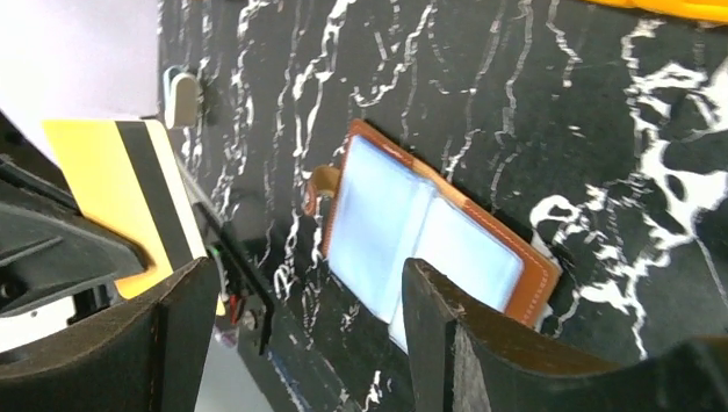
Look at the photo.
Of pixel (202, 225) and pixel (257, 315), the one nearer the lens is pixel (257, 315).
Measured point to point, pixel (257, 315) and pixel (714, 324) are 37.9 centimeters apart.
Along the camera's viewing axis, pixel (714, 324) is 17.4 centimeters out.
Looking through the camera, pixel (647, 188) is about 18.5 centimeters away.
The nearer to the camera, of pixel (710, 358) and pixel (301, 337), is pixel (710, 358).
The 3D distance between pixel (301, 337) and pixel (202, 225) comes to 22.0 centimeters.
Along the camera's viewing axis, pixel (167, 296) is 10.5 centimeters out.
